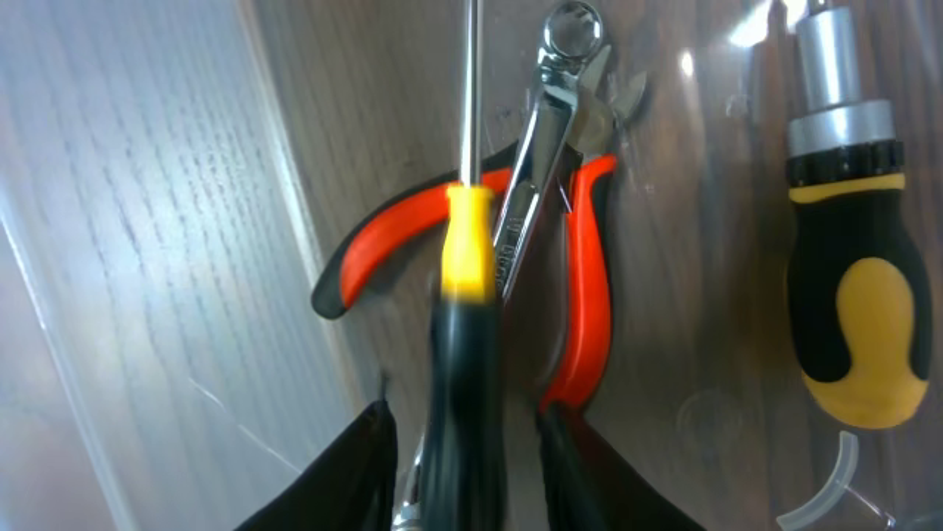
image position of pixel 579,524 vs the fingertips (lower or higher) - lower
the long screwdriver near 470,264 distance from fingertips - 0.035 meters
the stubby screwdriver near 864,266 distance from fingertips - 0.107 meters
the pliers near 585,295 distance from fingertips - 0.061 meters
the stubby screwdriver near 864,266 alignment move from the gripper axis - 0.099 meters right, then 0.021 meters up
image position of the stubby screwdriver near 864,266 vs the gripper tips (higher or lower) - higher
